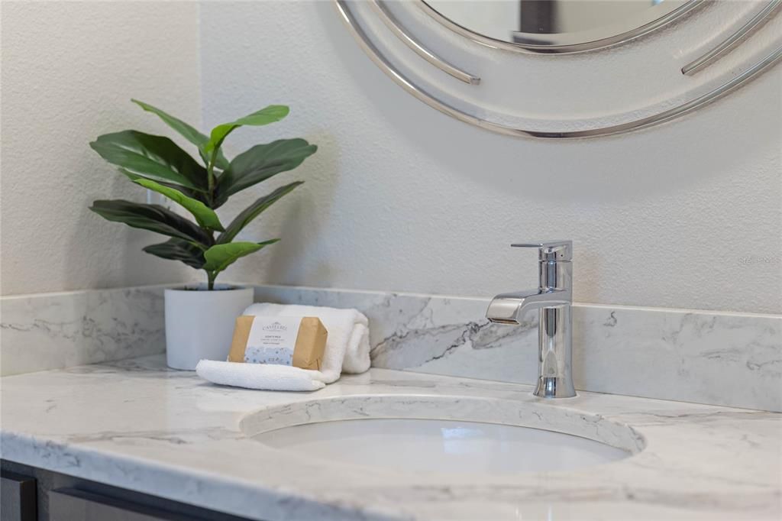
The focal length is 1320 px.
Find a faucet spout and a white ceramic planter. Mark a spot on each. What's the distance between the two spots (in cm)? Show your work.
Faucet spout: pixel (547, 318), depth ≈ 137.7 cm
White ceramic planter: pixel (201, 322), depth ≈ 154.4 cm
Difference across the image ≈ 38.3 cm
Depth difference = 154.4 - 137.7 = 16.7 cm
Straight-line distance = √(difference across the image² + depth difference²) = √(38.3² + 16.7²) = 41.8 cm
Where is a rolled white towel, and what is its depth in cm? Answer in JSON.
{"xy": [294, 377], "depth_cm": 141.9}
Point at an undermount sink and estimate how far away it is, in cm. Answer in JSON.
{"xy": [442, 432], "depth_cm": 137.9}
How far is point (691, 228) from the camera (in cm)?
136.5
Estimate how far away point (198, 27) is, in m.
1.720
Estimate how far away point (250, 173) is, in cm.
156.8
